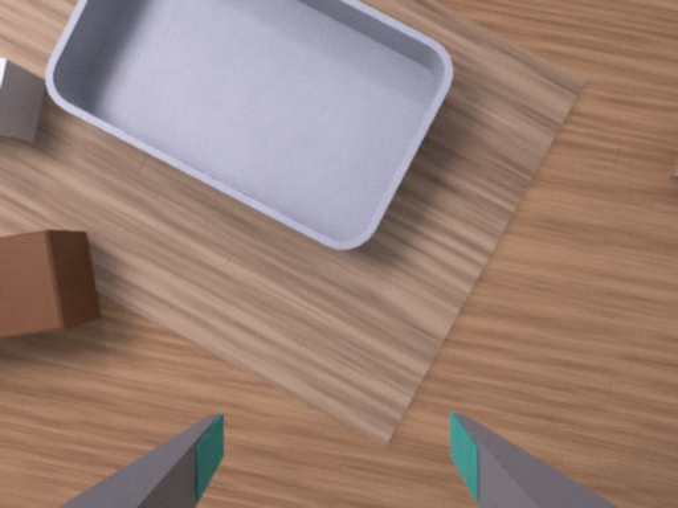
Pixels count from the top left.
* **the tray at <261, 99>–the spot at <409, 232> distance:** 0.11 m.
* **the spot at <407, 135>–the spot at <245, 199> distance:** 0.09 m.
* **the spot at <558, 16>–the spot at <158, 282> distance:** 0.26 m.
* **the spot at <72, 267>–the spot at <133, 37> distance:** 0.13 m.
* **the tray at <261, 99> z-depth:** 0.29 m.
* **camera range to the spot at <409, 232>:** 0.29 m.
